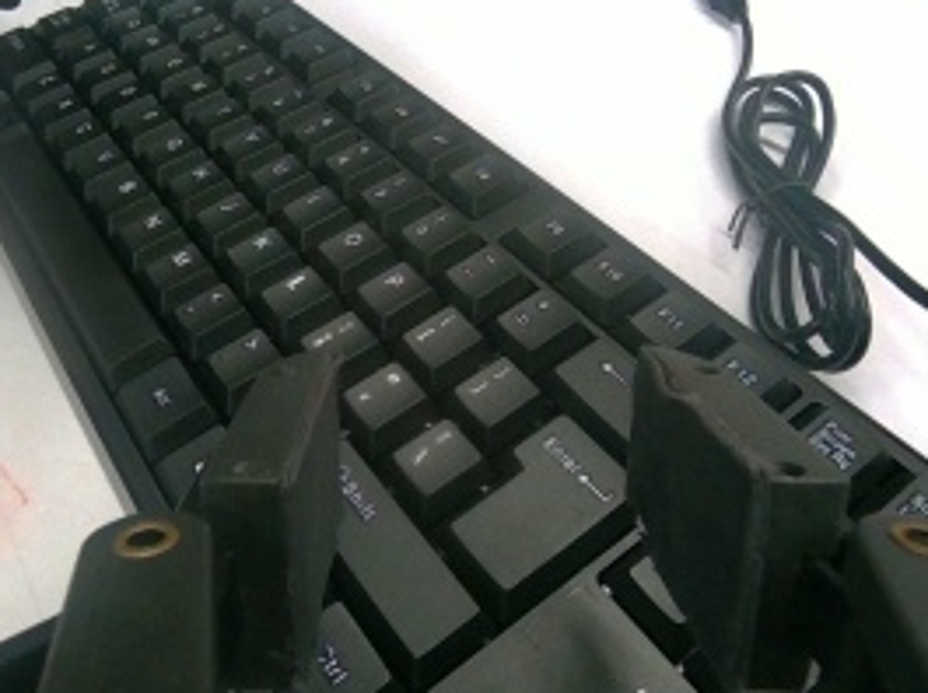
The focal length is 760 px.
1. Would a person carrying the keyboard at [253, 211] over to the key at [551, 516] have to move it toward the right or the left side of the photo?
right
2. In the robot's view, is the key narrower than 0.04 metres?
yep
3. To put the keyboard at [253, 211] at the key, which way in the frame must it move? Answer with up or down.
down
